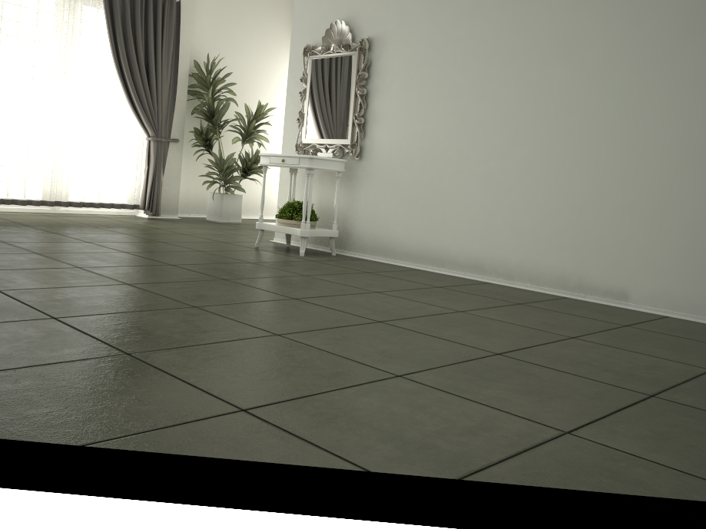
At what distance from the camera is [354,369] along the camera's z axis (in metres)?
2.25

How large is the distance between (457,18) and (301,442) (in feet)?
13.4

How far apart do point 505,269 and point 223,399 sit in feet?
10.5

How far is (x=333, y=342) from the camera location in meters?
2.60

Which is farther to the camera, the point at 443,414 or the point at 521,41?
the point at 521,41

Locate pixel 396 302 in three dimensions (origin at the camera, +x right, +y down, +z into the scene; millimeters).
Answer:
(233, 198, 3628)

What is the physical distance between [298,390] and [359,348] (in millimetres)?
594

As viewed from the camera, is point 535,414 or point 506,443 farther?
point 535,414

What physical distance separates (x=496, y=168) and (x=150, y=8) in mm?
4799

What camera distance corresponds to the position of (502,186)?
469 cm

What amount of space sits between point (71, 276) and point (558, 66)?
3237mm

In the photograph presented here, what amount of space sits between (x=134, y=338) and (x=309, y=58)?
424cm

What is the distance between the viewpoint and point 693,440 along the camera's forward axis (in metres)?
1.84

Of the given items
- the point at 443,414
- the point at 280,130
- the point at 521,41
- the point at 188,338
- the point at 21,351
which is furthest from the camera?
the point at 280,130

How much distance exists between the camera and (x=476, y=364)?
2455mm

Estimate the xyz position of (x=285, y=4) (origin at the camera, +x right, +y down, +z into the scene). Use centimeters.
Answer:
(-97, -370, 943)

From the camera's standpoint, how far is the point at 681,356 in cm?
287

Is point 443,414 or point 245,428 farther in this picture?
point 443,414

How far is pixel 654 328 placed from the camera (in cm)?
350

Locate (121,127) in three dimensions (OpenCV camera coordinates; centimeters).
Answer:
(-265, -156, 770)

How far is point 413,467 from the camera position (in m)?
1.52

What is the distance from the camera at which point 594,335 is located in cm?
318

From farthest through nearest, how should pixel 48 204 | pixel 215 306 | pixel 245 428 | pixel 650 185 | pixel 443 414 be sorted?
pixel 48 204, pixel 650 185, pixel 215 306, pixel 443 414, pixel 245 428
